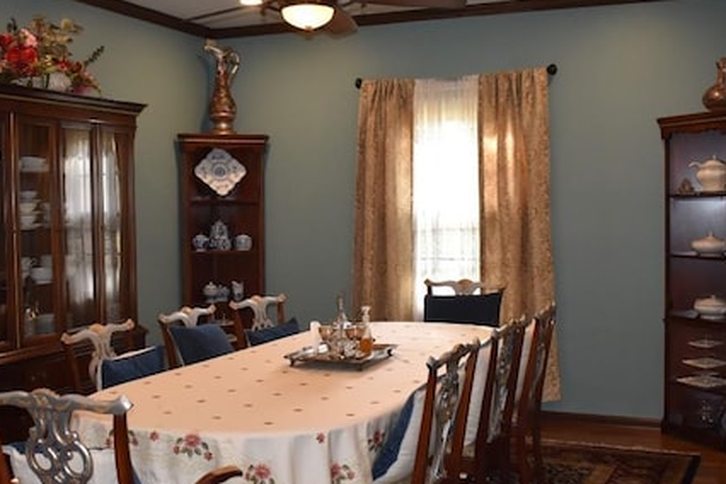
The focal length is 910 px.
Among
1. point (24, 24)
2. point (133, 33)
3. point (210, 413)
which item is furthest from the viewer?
point (133, 33)

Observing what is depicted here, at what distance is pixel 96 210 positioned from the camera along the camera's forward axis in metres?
5.07

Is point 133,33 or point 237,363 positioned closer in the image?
point 237,363

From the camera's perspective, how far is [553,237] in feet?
19.9

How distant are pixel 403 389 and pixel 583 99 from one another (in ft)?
10.8

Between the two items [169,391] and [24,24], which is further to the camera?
[24,24]

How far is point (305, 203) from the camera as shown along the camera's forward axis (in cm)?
671

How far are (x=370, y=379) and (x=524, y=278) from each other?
2.78m

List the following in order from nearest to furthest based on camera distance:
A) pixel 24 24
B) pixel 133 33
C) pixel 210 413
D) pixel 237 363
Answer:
pixel 210 413
pixel 237 363
pixel 24 24
pixel 133 33

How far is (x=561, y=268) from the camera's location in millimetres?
6047

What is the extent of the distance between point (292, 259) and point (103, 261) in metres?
1.90

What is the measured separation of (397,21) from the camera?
636 cm

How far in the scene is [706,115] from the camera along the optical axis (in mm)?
5284

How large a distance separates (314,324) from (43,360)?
1495 millimetres

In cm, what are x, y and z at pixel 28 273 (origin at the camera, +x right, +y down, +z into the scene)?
(-172, 16, 463)

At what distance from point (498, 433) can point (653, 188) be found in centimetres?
259

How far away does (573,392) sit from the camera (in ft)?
19.9

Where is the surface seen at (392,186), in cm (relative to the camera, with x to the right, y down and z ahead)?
(21, -38, 635)

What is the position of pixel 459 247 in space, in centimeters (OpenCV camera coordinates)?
(66, 4, 626)

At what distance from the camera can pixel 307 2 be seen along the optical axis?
3753mm

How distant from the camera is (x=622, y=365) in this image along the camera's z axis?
19.5 ft

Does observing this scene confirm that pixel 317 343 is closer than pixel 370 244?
Yes

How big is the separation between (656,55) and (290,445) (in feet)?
13.5
